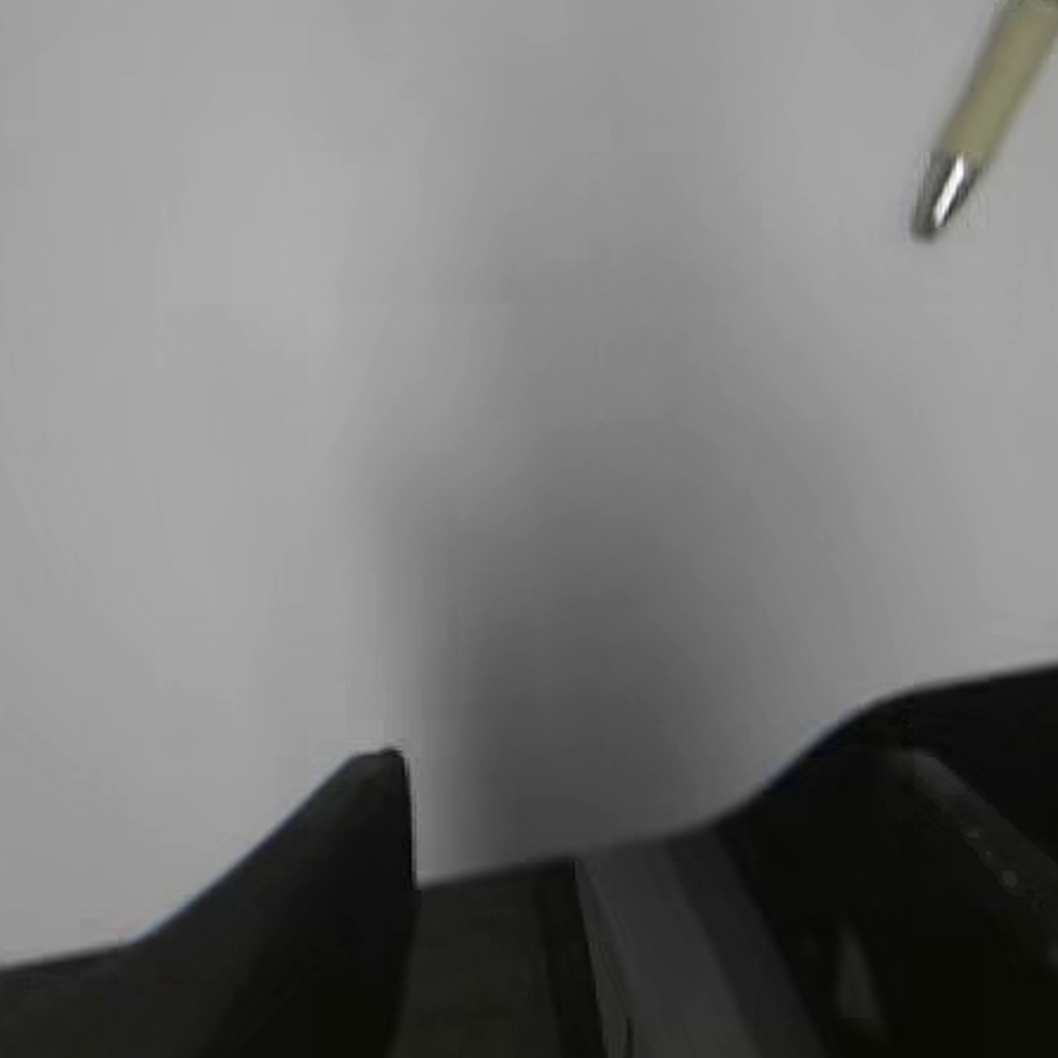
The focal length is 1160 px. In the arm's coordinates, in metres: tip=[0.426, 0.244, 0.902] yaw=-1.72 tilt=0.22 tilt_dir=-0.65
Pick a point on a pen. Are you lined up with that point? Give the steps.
Pen: at (976, 140)
Going straight down, the gripper lands at: (563, 585)
Offset right in the picture ~ 0.081 m
Offset up in the picture ~ 0.090 m
Picture right, in the arm's axes = (cos(yaw), sin(yaw)) = (cos(-1.72), sin(-1.72)) = (-0.149, -0.989)
Picture up, in the arm's axes = (-sin(yaw), cos(yaw)) = (0.989, -0.149)
Move = offset right * picture right + offset up * picture up = 0.081 * (-0.149, -0.989) + 0.090 * (0.989, -0.149) = (0.077, -0.094) m
Goal = tip + move = (0.426, 0.244) + (0.077, -0.094) = (0.503, 0.150) m
Distance to move = sqrt(0.077**2 + (-0.094)**2) = 0.122 m
Lined up (within 0.02 m)? 0.122 >= 0.02, so no
